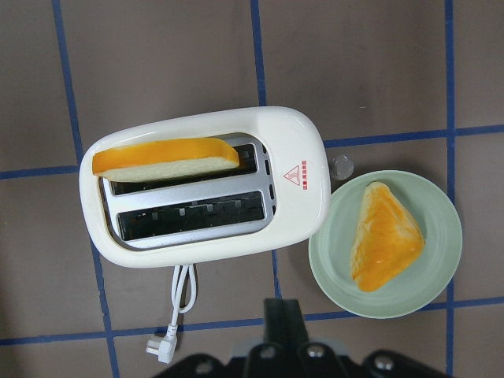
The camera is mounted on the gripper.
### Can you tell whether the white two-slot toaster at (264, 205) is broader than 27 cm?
no

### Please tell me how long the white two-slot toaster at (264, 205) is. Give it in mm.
215 mm

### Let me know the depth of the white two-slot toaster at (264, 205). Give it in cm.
32.0 cm

